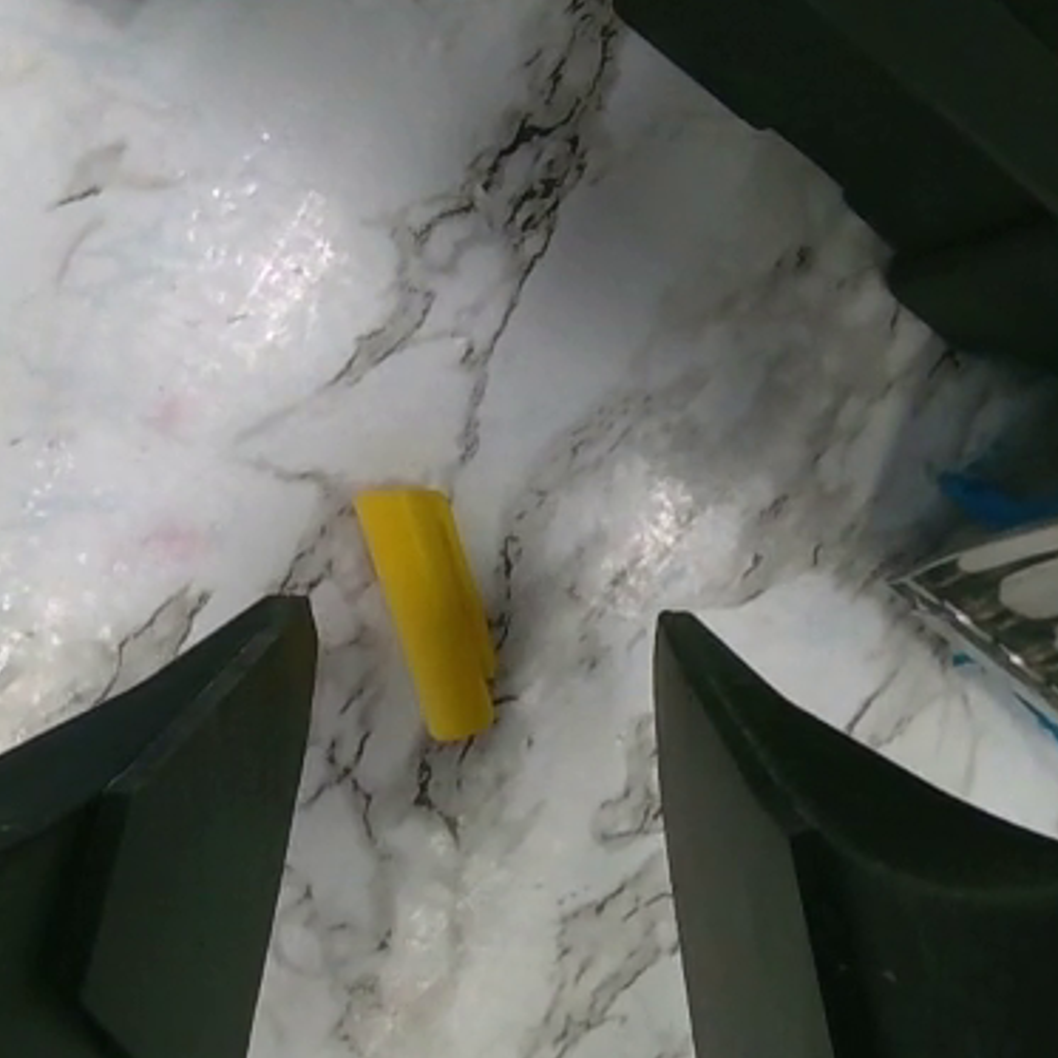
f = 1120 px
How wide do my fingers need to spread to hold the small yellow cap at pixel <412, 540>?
roughly 1.4 centimetres

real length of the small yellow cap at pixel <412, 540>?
roughly 4.2 centimetres

